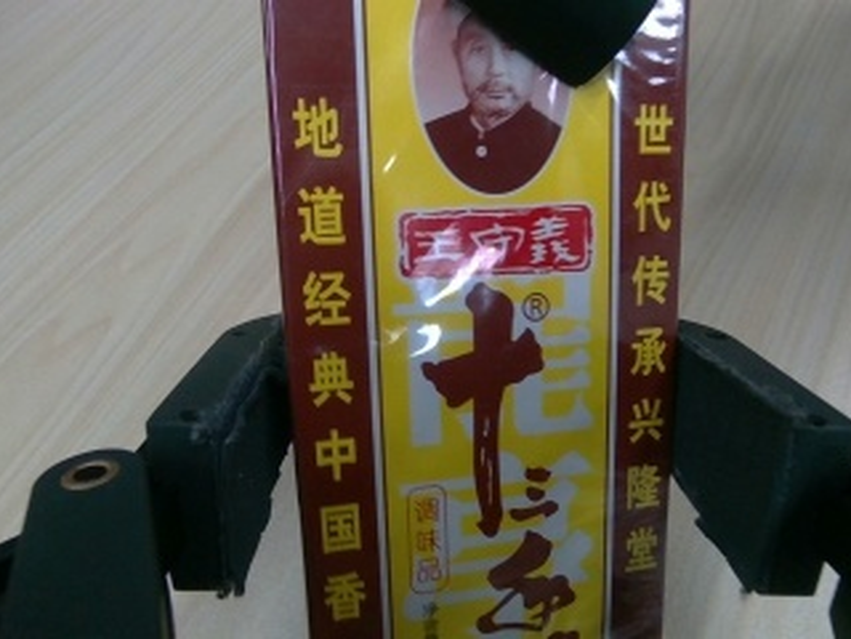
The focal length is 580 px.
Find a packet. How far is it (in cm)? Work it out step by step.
Location: (480, 182)
Endpoints: (285, 319), (674, 319)
Size in the image = 674 - 285 = 389 px
True size ≈ 5.6 cm
Depth = focal length × true size / size in the image = 580 × 5.6 / 389 = 8.3 cm
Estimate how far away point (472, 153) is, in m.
0.077
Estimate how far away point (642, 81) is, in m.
0.077
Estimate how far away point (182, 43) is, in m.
0.311
